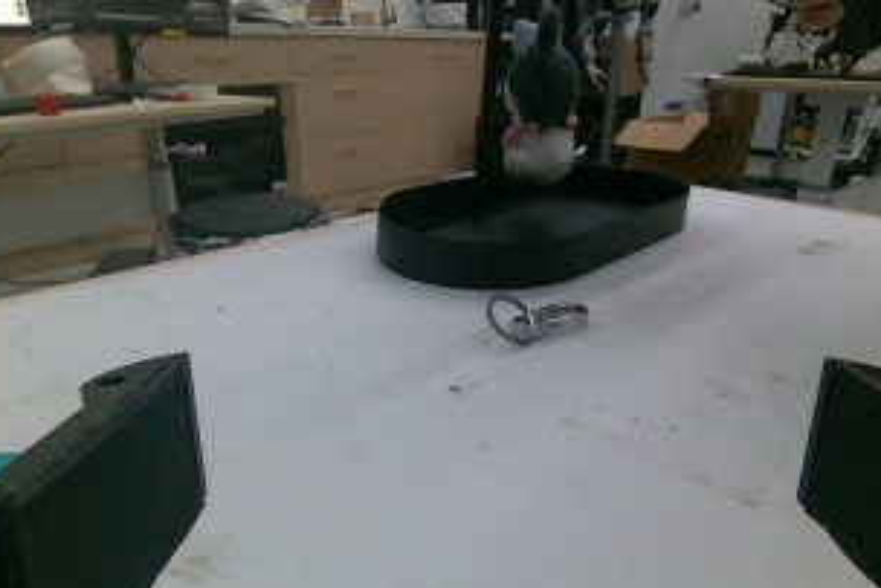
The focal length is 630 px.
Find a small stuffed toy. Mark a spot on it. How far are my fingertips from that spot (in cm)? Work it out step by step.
Where the fingertips would meet: pixel (491, 389), depth ≈ 11.4 cm
Small stuffed toy: pixel (543, 79), depth ≈ 46.2 cm
Forward = object depth − fingertip depth = 46.2 − 11.4 = 34.8 cm
Right of the fingertips ≈ 6.8 cm
Down from the fingertips ≈ -20.5 cm
Straight-line distance = √(forward² + right² + down²) = √(34.8² + 6.8² + (-20.5)²) = 41.0 cm
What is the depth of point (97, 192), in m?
1.81
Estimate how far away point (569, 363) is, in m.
0.29
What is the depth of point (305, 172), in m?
2.77
